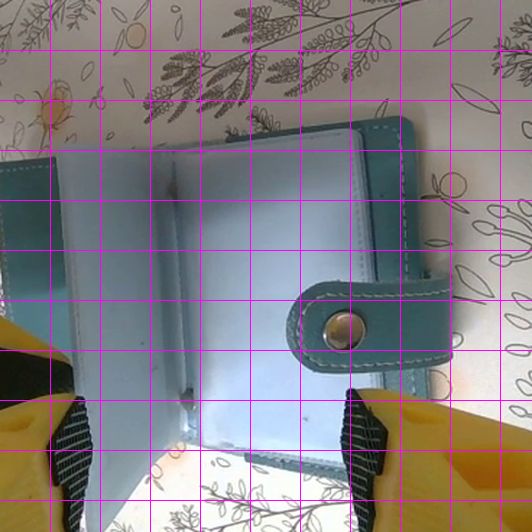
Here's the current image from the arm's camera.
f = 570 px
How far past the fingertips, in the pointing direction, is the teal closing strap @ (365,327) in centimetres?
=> 3.4 centimeters
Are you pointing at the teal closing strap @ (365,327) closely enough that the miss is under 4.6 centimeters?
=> yep
